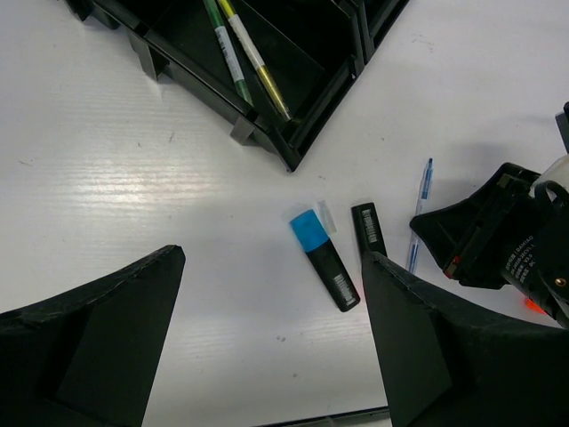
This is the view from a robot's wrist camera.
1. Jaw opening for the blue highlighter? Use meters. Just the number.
0.026
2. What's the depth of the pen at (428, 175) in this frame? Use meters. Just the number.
0.370
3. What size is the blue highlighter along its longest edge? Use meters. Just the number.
0.104
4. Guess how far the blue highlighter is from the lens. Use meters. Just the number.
0.326
